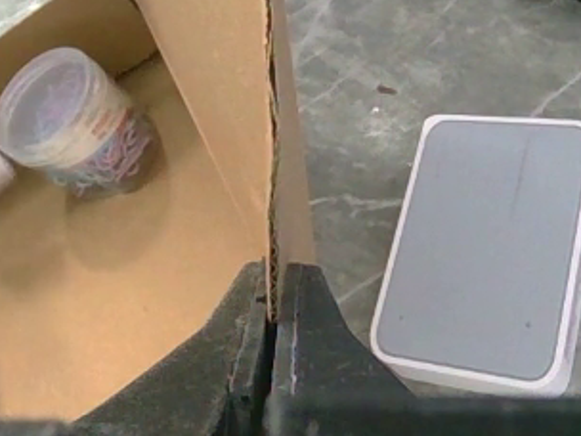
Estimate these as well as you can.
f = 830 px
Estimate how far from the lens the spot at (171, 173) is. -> The spot at (171, 173) sits about 40.8 centimeters away.
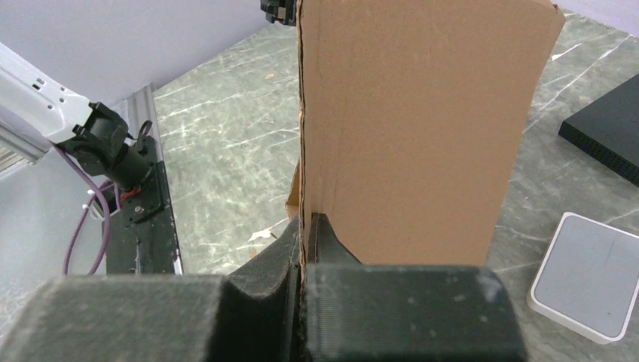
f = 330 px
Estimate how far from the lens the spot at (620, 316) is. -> The spot at (620, 316) sits about 27.2 centimeters away.
